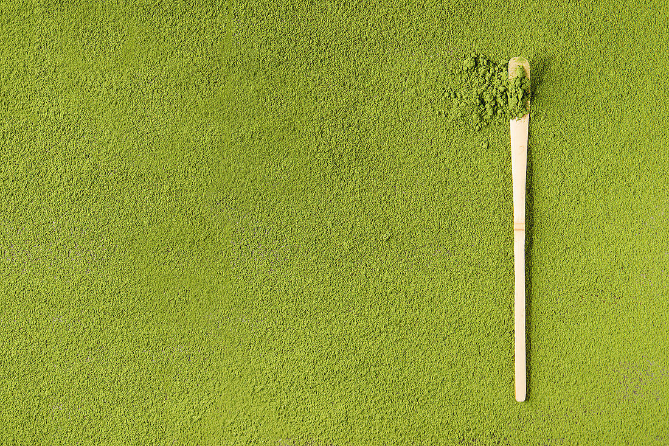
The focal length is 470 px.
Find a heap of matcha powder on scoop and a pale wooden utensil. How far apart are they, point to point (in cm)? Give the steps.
Heap of matcha powder on scoop: pixel (486, 93), depth ≈ 24.4 cm
Pale wooden utensil: pixel (519, 233), depth ≈ 24.3 cm
Offset across the image ≈ 7.5 cm
Depth offset = 24.4 - 24.3 = 0.1 cm
Distance = √(offset across the image² + depth offset²) = √(7.5² + 0.1²) = 7.5 cm
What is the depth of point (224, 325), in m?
0.255
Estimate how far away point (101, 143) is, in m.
0.255
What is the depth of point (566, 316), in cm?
25.2
